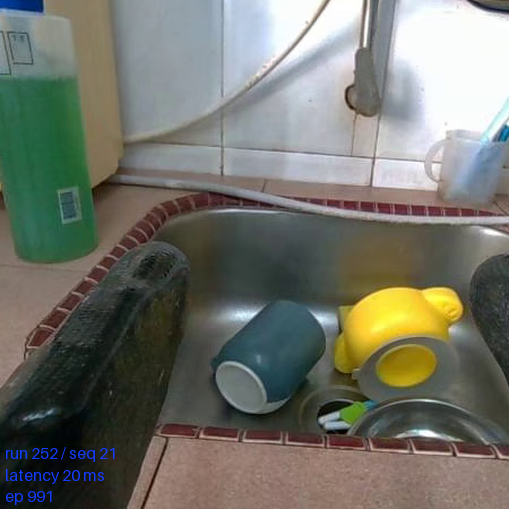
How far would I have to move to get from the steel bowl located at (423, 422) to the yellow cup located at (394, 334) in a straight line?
About 0.079 m.
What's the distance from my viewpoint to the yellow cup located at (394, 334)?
About 0.423 m.
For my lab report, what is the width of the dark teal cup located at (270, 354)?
About 0.078 m.
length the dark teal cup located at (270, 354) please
About 0.115 m.
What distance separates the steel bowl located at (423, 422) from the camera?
About 0.391 m.
